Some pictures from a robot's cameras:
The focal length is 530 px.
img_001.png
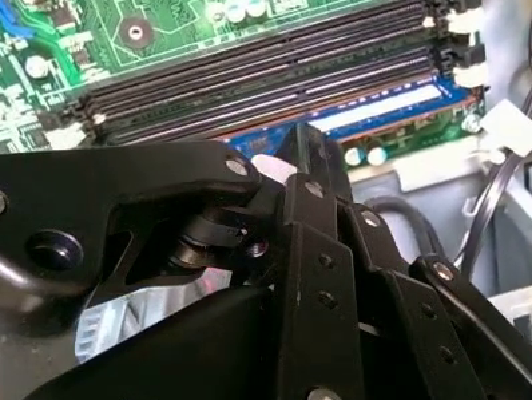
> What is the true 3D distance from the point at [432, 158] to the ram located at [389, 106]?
about 5.8 centimetres
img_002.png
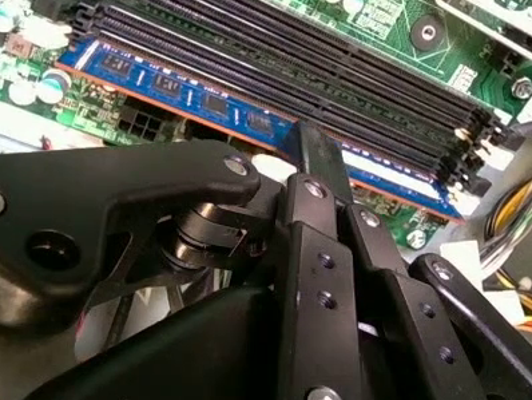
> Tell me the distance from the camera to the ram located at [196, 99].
about 16.3 centimetres
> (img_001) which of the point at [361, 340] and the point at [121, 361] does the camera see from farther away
the point at [361, 340]
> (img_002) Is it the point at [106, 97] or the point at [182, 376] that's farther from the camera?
the point at [106, 97]
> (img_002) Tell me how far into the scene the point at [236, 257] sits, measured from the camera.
about 11.2 centimetres
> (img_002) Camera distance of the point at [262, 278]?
about 10.0 centimetres
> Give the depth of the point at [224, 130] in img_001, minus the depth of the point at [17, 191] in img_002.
13.5 centimetres
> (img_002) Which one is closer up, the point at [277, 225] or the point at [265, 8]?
the point at [277, 225]
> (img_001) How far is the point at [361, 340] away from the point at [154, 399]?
about 3.9 centimetres
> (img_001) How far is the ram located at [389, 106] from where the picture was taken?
about 18.4 centimetres
